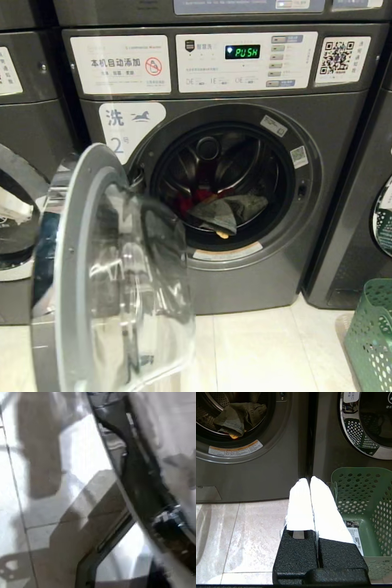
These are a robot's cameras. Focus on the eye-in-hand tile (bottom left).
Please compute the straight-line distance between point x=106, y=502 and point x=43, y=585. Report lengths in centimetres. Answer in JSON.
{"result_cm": 21.7}
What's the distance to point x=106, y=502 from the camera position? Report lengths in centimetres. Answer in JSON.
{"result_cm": 98.3}
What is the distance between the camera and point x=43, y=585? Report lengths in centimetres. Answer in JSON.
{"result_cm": 99.3}
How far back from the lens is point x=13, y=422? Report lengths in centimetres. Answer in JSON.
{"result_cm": 92.1}
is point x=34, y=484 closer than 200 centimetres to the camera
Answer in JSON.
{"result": true}
